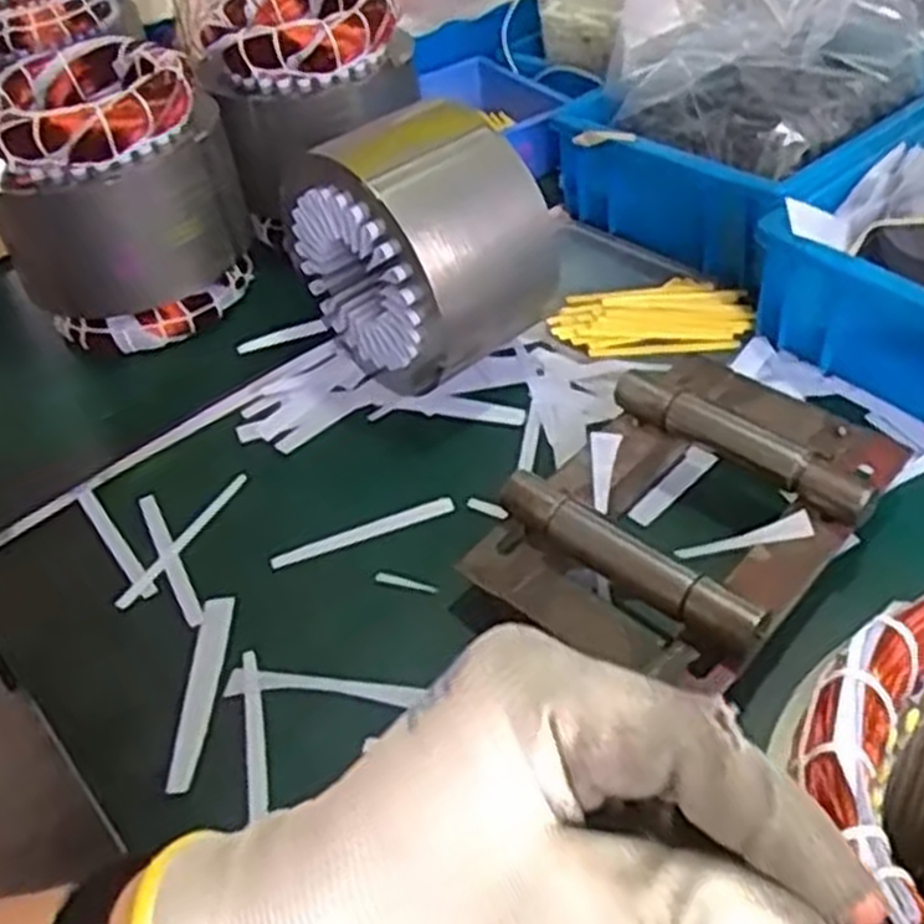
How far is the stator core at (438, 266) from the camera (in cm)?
58.3
